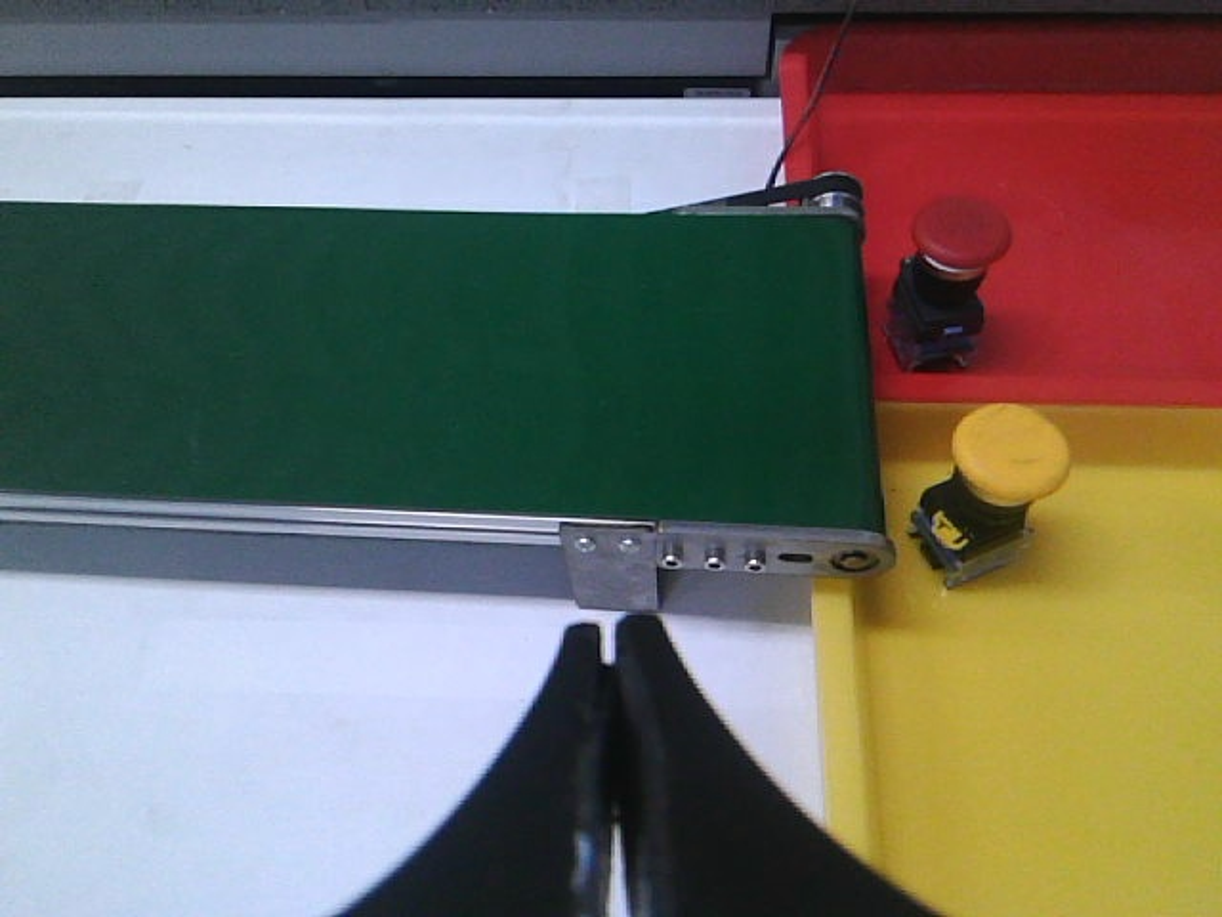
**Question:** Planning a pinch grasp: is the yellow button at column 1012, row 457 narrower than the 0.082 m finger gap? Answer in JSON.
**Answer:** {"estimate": true}

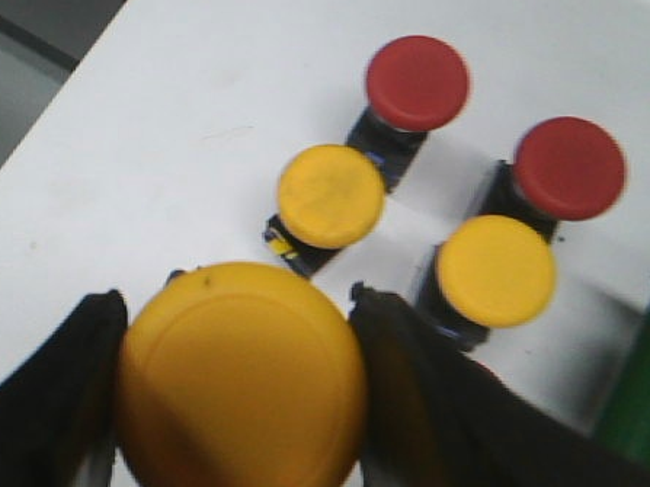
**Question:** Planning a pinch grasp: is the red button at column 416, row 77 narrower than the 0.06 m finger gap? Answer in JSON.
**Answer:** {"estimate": true}

